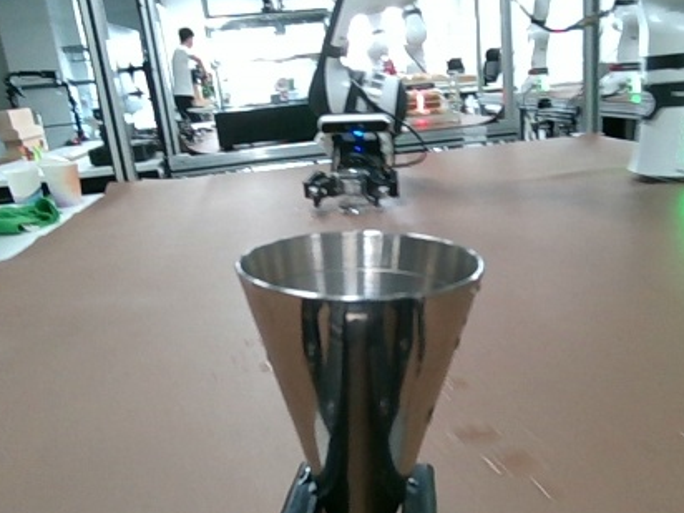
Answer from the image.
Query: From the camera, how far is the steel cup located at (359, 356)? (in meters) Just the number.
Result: 0.108
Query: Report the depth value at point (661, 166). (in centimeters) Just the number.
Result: 95.1
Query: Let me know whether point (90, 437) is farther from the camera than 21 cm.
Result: yes
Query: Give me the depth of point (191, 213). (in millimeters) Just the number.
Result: 1129
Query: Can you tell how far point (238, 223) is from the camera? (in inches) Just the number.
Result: 39.6
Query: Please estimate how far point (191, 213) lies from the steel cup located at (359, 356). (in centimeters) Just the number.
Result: 105.7
